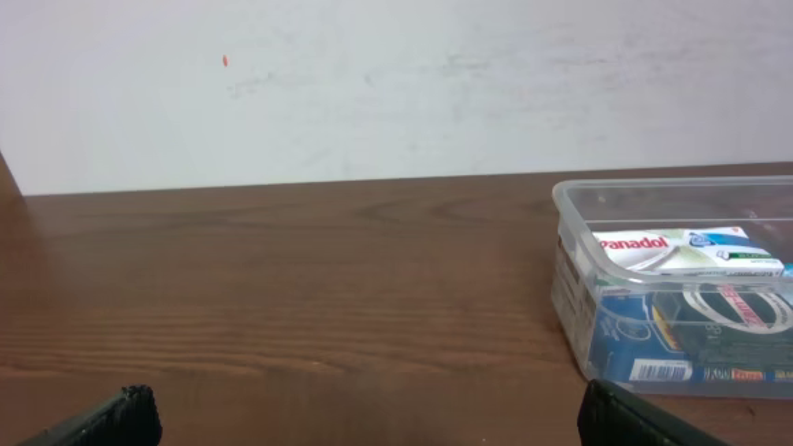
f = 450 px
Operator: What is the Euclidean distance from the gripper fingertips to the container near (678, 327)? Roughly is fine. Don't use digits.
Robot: Twenty-five centimetres.
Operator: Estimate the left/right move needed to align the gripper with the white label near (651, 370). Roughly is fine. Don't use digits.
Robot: Nineteen centimetres to the right.
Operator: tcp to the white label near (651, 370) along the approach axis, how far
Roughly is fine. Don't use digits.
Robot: Fifteen centimetres.
